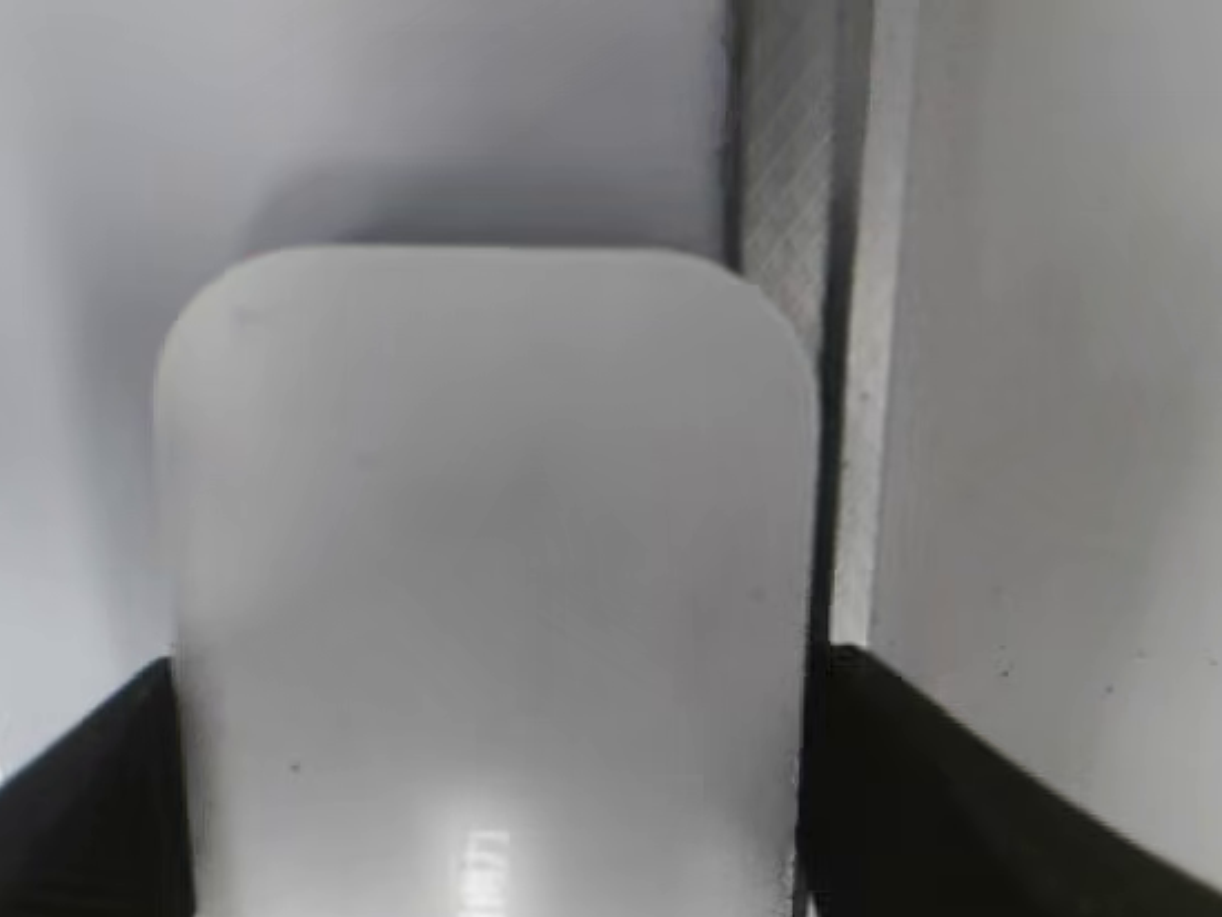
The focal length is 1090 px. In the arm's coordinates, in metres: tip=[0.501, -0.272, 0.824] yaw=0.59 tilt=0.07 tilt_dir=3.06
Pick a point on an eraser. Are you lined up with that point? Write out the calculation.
Eraser: pixel (488, 557)
Where the gripper would land: (504, 722)
Error right in the picture ≈ -0.001 m
Error up in the picture ≈ 0.025 m
Picture right, in the arm's axes = (cos(yaw), sin(yaw)) = (cos(0.59), sin(0.59)) = (0.831, 0.556)
Picture up, in the arm's axes = (-sin(yaw), cos(yaw)) = (-0.556, 0.831)
Move = error right × picture right + error up × picture up = -0.001 × (0.831, 0.556) + 0.025 × (-0.556, 0.831) = (-0.015, 0.020) m
Target = tip + move = (0.501, -0.272) + (-0.015, 0.020) = (0.486, -0.252) m
Length of the move = √((-0.015)² + 0.020²) = 0.025 m
Lined up (within 0.02 m)? 0.025 ≥ 0.02, so no
